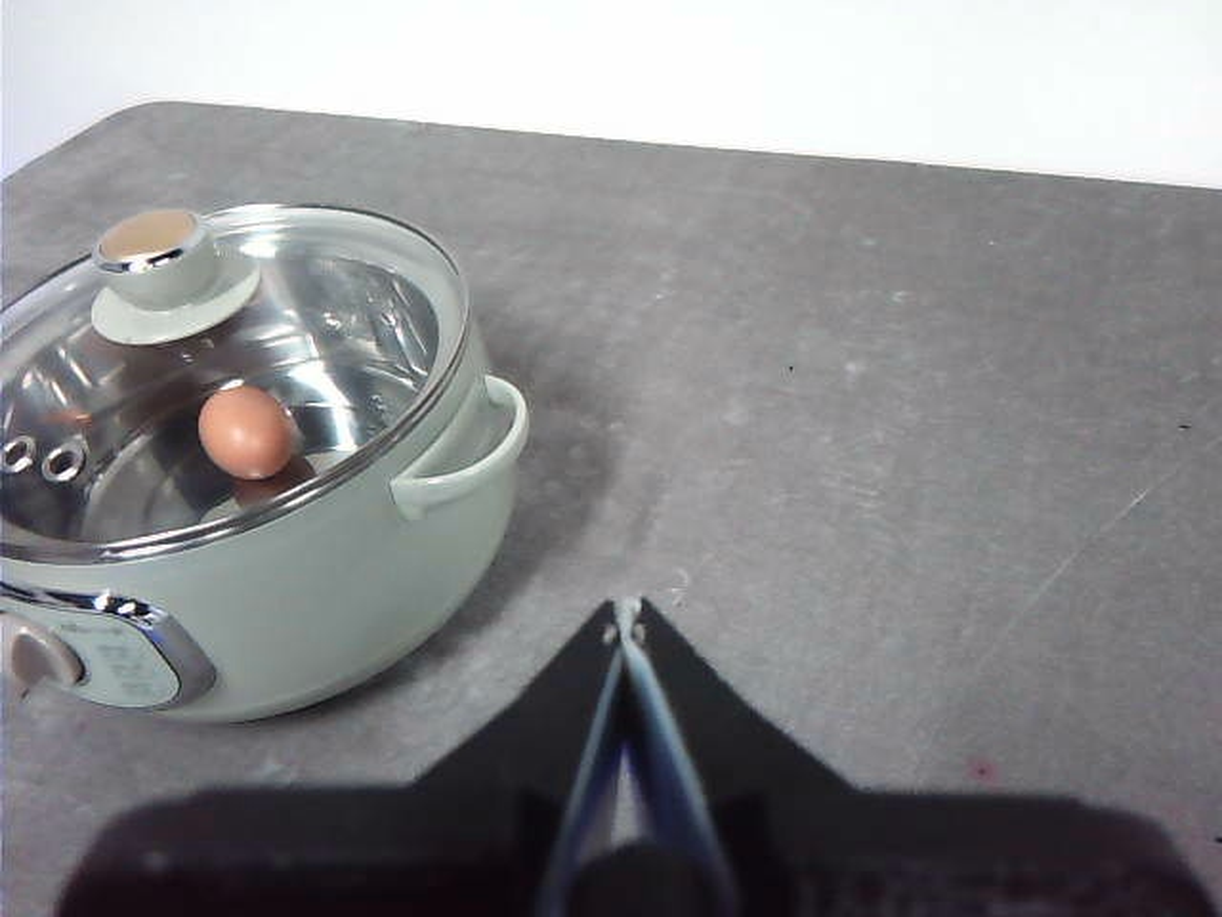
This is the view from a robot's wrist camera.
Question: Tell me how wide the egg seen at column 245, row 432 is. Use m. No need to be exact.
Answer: roughly 0.05 m

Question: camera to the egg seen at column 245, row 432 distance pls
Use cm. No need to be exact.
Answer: roughly 42 cm

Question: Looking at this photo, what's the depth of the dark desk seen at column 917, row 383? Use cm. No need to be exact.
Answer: roughly 53 cm

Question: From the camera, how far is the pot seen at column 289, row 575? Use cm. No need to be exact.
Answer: roughly 33 cm

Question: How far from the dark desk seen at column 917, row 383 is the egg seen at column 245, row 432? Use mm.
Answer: roughly 383 mm

